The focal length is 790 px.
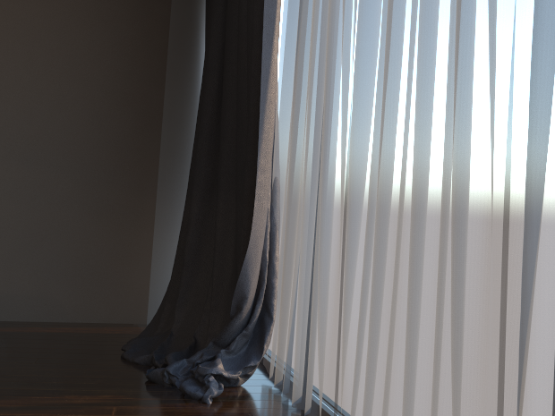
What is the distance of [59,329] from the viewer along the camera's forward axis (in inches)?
190

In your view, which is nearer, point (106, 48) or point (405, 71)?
point (405, 71)

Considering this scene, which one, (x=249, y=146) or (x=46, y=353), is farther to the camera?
(x=46, y=353)

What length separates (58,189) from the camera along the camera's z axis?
16.7 feet

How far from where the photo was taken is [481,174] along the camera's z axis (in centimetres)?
184

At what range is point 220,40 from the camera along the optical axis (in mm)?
4332

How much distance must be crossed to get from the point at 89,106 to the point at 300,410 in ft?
9.01

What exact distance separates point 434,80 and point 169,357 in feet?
7.06

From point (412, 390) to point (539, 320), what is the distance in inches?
24.8

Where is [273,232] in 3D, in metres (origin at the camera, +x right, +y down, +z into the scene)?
(-0.02, 0.11, 3.64)

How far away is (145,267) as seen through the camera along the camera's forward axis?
521 centimetres

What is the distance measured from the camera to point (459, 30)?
6.12 ft

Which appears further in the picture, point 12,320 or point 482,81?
point 12,320

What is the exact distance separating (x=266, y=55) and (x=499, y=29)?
1.72 m

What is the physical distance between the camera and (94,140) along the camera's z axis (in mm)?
5122

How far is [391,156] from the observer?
2.34 metres

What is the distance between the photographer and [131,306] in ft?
17.0

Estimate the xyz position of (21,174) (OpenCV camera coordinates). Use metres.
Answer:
(-1.60, -0.22, 5.03)

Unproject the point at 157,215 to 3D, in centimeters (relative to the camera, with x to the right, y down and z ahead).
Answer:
(-78, 4, 522)

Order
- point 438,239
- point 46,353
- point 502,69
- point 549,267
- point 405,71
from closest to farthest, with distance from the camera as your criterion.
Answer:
point 549,267, point 502,69, point 438,239, point 405,71, point 46,353

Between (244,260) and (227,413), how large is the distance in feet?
2.14

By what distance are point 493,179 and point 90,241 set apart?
3781 mm

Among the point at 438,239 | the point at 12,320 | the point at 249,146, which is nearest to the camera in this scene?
the point at 438,239
